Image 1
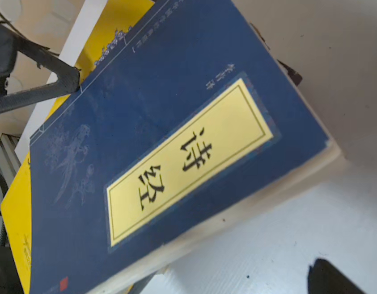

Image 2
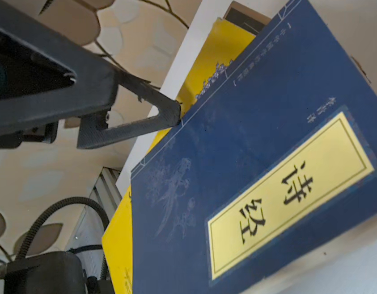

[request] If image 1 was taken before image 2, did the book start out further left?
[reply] yes
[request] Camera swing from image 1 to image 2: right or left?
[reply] left
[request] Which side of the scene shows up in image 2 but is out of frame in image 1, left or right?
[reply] left
